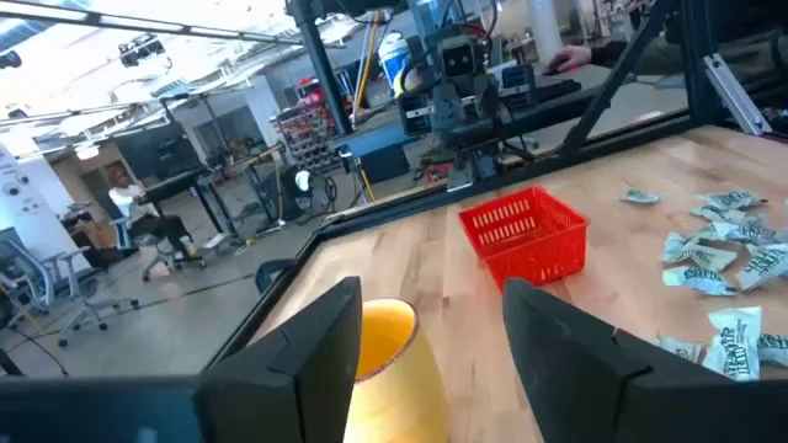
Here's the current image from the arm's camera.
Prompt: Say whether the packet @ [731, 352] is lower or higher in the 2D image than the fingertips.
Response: In the 2D image, the packet @ [731, 352] appears lower than the fingertips.

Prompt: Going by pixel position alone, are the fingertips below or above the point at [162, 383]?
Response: In the image, the fingertips are above the point at [162, 383].

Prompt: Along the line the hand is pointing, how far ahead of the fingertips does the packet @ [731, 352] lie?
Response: 3.8 inches forward.

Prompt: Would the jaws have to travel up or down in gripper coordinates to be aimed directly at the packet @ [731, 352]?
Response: Go down.

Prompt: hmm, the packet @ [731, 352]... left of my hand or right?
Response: For the packet @ [731, 352], it's right.

